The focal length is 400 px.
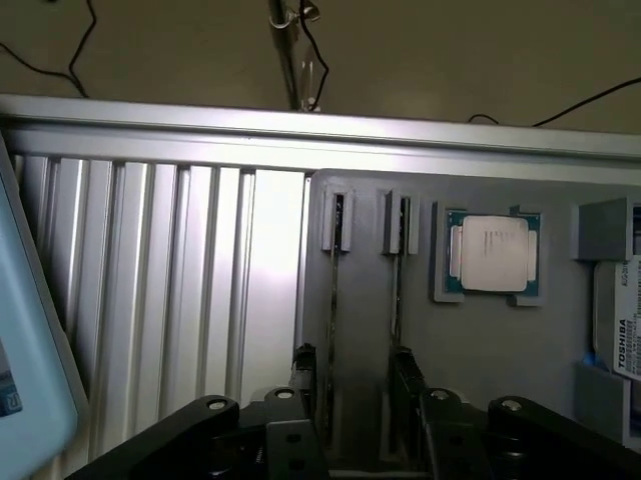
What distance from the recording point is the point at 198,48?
1.09 meters

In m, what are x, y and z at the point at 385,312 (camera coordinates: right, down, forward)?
(0.038, 0.040, 0.230)

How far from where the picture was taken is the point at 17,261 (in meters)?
0.20

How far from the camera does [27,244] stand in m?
0.20

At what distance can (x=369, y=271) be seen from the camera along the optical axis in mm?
231

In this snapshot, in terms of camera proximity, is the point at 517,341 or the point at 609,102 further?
the point at 609,102

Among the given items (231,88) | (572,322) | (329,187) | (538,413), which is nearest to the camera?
(538,413)

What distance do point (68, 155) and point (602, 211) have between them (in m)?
0.31

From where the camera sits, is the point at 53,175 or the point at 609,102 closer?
the point at 53,175

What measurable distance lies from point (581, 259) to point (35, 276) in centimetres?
30.3

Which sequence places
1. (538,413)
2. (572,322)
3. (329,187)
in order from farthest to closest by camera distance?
(572,322), (329,187), (538,413)

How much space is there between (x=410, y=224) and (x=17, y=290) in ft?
0.67

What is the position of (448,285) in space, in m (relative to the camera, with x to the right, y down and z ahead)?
(0.072, 0.023, 0.221)

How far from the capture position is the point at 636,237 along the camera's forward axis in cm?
19.7

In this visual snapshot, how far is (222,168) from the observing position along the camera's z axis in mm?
240

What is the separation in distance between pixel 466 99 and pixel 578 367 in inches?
40.64

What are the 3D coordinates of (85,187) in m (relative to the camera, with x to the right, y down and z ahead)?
(-0.142, -0.035, 0.237)

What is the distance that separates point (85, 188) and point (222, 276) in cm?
9.9

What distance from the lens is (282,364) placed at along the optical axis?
0.23 metres

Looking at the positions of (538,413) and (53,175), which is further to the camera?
(53,175)

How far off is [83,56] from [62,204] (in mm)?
1108

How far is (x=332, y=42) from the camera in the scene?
1100mm

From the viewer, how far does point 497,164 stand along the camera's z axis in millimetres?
241
